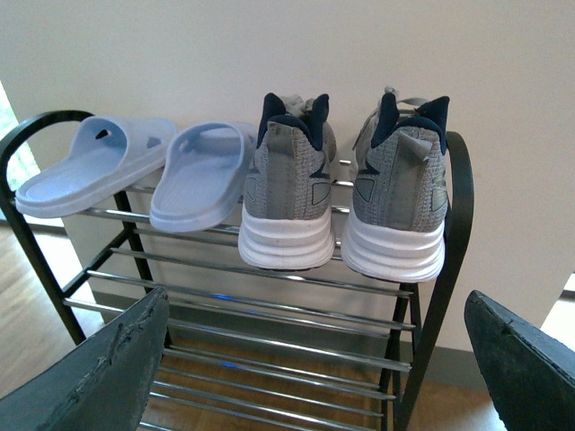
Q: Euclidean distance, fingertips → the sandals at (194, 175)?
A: 32.4 cm
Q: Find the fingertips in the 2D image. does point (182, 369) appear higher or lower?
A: lower
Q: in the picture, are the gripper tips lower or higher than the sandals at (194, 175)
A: lower
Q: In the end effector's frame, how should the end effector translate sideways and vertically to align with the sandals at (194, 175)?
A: 11.2 cm to the left and 8.6 cm down
